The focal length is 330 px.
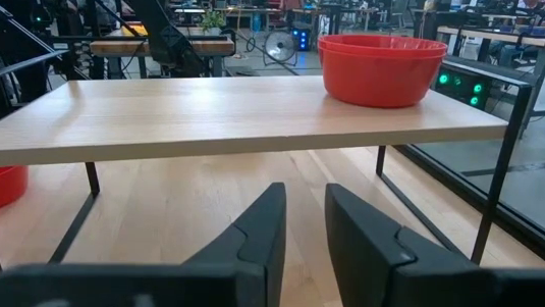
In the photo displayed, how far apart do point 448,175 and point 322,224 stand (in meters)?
0.217

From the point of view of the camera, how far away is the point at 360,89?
1.024 ft

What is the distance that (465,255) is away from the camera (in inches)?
13.48

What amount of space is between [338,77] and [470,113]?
0.413ft

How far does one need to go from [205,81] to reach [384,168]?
304 millimetres

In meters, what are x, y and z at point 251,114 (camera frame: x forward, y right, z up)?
(0.279, -0.018, 0.033)

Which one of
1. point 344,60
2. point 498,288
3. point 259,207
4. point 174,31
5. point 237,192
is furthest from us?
point 174,31

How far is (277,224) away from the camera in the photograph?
76mm

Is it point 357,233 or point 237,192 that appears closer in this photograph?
point 357,233

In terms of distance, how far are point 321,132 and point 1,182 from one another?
398 mm

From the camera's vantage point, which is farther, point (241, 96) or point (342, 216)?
point (241, 96)

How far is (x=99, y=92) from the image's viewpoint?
12.67 inches

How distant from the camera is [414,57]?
292 millimetres

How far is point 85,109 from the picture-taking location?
0.905 feet

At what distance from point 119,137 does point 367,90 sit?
0.218 meters

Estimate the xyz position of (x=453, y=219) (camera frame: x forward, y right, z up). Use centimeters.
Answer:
(40.0, 22.2, -8.1)

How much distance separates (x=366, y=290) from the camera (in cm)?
7.3

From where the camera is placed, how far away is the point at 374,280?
0.226ft

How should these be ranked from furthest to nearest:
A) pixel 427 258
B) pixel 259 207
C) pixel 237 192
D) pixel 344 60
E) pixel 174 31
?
1. pixel 174 31
2. pixel 237 192
3. pixel 344 60
4. pixel 259 207
5. pixel 427 258

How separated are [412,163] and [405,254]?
511 mm

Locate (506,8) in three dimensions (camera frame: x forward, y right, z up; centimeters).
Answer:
(209.0, 151.1, 93.3)

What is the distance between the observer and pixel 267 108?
0.297 meters

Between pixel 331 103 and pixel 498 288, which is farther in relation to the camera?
pixel 331 103
